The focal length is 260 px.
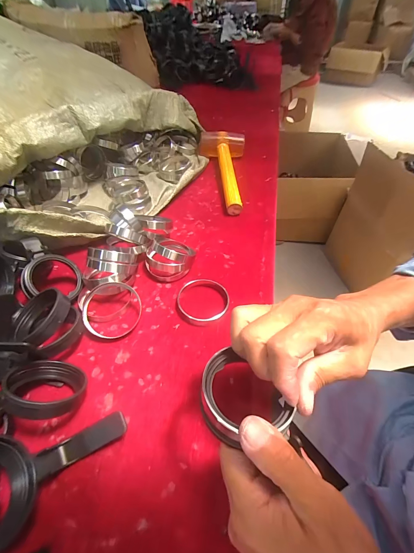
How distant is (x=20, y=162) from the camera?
42.8 cm

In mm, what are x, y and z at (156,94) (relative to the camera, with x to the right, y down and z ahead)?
(-116, -413, 604)

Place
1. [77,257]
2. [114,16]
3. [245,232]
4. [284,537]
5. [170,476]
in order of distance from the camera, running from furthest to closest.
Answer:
[114,16] > [245,232] > [77,257] > [170,476] > [284,537]

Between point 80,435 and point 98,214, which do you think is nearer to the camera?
point 80,435

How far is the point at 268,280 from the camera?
1.315 feet

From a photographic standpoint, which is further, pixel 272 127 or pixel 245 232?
pixel 272 127

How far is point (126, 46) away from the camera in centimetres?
85.3

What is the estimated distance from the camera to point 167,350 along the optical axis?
1.069ft

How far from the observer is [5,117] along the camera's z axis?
49.2 centimetres

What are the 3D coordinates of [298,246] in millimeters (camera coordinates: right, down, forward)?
(559, -186, 1621)

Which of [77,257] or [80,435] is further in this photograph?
[77,257]

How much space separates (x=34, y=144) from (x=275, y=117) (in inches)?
32.23

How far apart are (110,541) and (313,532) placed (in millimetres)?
171

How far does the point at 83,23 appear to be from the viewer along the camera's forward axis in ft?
2.666

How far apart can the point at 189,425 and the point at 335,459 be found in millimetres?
204

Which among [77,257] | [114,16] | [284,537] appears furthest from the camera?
[114,16]

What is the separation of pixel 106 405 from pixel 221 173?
1.667 ft

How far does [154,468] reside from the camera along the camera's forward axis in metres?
0.247

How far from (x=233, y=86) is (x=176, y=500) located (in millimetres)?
1419

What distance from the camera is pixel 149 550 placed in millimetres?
212

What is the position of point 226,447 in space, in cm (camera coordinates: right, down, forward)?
(1.3, 11.8, 18.3)

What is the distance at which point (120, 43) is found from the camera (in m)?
0.831

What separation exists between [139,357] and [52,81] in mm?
626
